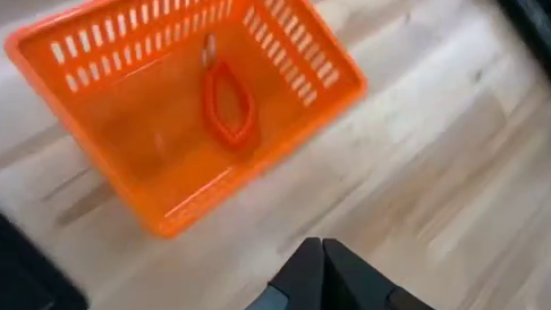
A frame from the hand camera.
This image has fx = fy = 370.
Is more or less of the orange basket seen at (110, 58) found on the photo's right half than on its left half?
less
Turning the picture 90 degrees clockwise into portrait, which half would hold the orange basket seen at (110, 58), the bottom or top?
top
